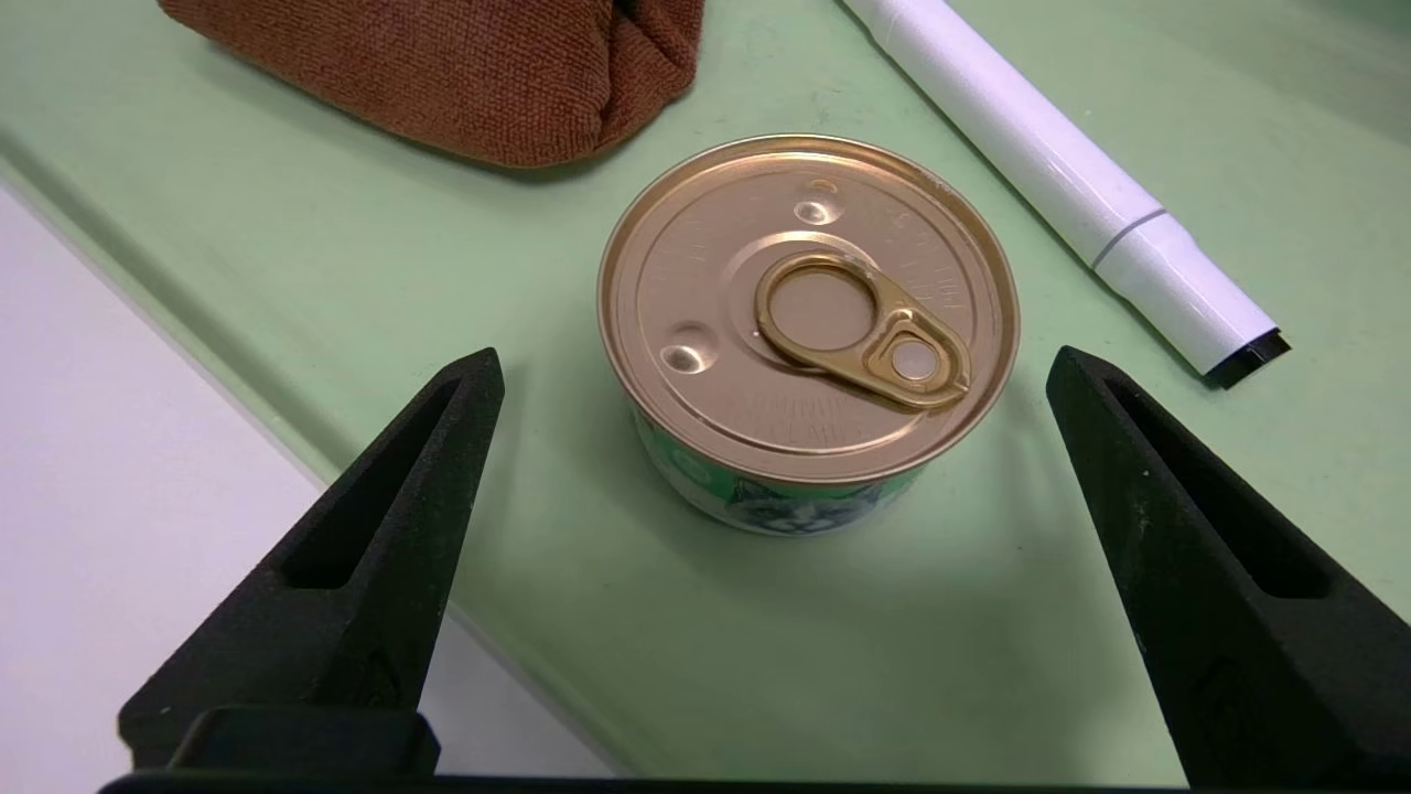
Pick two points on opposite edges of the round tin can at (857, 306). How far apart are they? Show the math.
Actual size ≈ 6.6 cm
Opposite edges: (630, 395), (1001, 250)
Apparent size = √((1001 − 630)² + (395 − 250)²) = 398 px
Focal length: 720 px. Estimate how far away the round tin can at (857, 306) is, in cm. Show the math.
Distance from the camera = focal length × actual size ÷ apparent size = 720 × 6.6 ÷ 398 = 11.9 cm
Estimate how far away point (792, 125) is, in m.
0.18
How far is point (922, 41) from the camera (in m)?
0.18
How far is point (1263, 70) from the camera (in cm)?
19.1
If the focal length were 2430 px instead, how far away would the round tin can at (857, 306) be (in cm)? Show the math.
Distance from the camera = focal length × actual size ÷ apparent size = 2430 × 6.6 ÷ 398 = 40.3 cm
